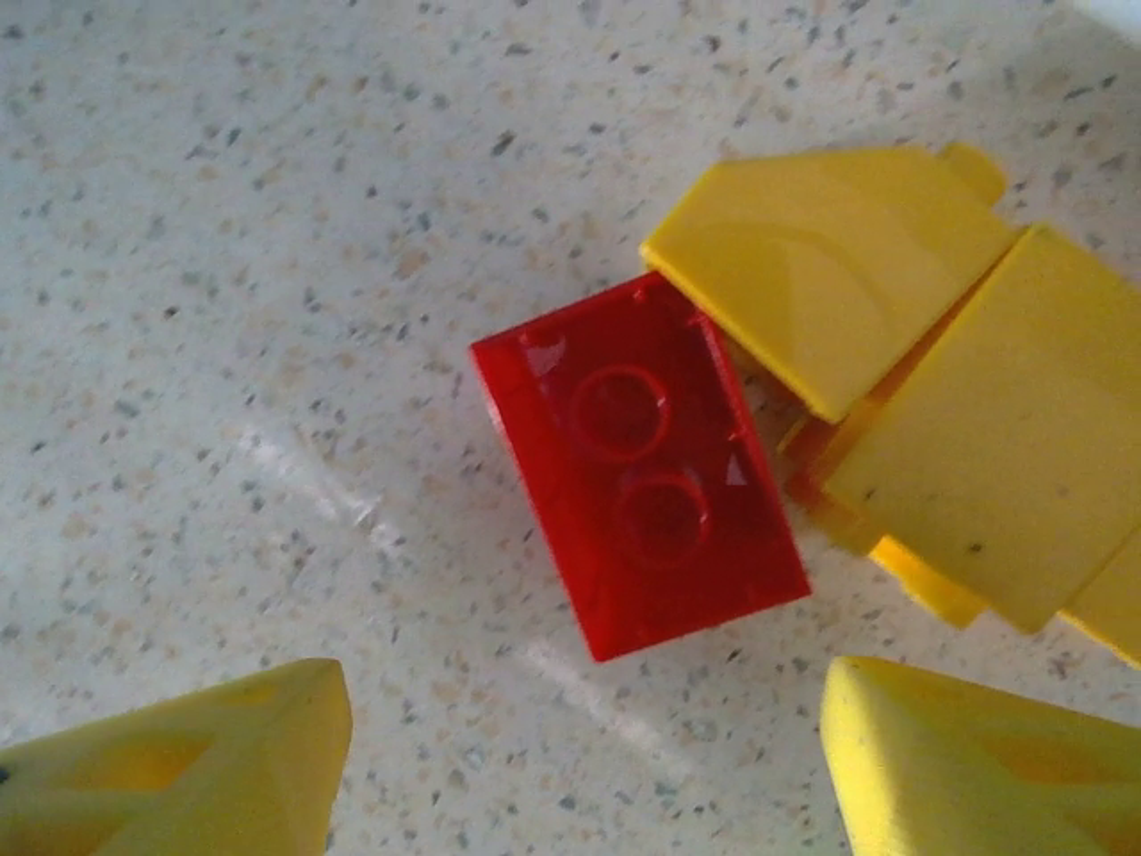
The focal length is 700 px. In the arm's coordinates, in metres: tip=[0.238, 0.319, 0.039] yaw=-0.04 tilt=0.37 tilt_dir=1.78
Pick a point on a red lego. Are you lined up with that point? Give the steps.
Red lego: pixel (619, 411)
Spot straight below the gripper: (586, 678)
Gap right in the image ≈ 0.005 m
Gap up in the image ≈ 0.037 m
Image right, in the arm's axes = (cos(yaw), sin(yaw)) = (cos(-0.04), sin(-0.04)) = (0.999, -0.040)
Image up, in the arm's axes = (-sin(yaw), cos(yaw)) = (0.040, 0.999)
Move = gap right * image right + gap up * image up = 0.005 * (0.999, -0.040) + 0.037 * (0.040, 0.999) = (0.006, 0.037) m
Goal = tip + move = (0.238, 0.319) + (0.006, 0.037) = (0.244, 0.356) m
Distance to move = sqrt(0.006^2 + 0.037^2) = 0.037 m
Lined up (within 0.02 m)? 0.037 >= 0.02, so no
